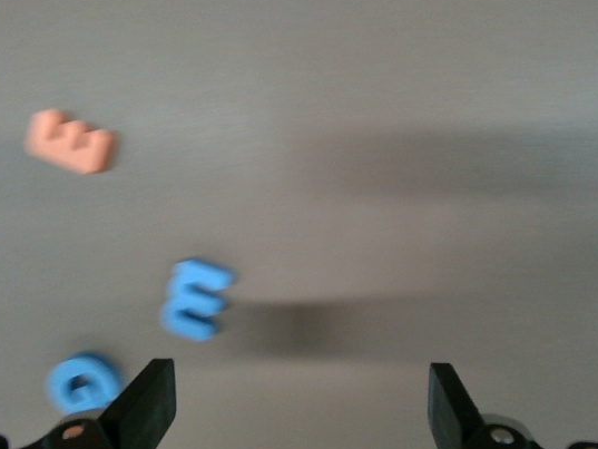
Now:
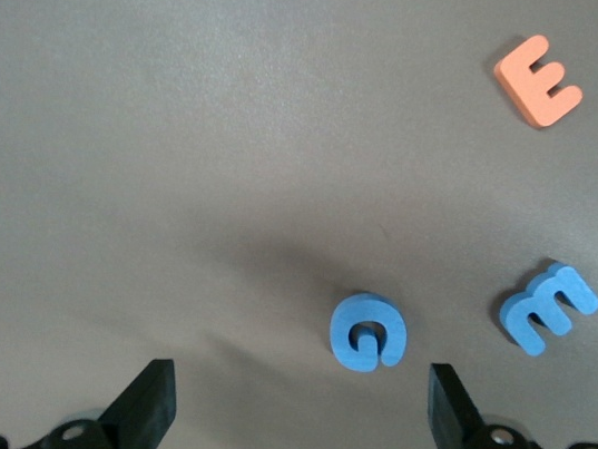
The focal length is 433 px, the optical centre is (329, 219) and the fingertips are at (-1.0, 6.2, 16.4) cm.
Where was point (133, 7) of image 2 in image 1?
out of view
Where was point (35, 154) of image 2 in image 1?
out of view
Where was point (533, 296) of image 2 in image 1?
[176, 297]
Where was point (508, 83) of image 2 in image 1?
[38, 157]
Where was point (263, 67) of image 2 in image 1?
out of view
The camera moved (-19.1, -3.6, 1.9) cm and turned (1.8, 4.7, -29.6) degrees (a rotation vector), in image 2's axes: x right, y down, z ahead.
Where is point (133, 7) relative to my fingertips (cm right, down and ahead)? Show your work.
Match in image 1: out of view, so can't triangulate
Estimated depth ≈ 16.8 cm
Right of the camera = (x - centre x) × depth / focal length = (133 - 329) × 16.8 / 433 = -7.6 cm
Down from the camera = (y - centre y) × depth / focal length = (7 - 219) × 16.8 / 433 = -8.2 cm
From the fingertips = (right, down, depth) - fingertips = (-7.6, -8.2, 16.8) - (-1.0, 6.2, 16.4) = (-6.6, -14.4, 0.4) cm
Between the fingers? no
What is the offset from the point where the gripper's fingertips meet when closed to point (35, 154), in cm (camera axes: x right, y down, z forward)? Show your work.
Match in image 1: out of view, so can't triangulate
Estimated depth ≈ 17.5 cm
Right of the camera ≈ -12.1 cm
Down from the camera ≈ -2.7 cm
From the fingertips = (right, down, depth) - fingertips = (-12.1, -2.7, 17.5) - (-1.0, 6.2, 16.4) = (-11.1, -8.9, 1.1) cm
Between the fingers? no
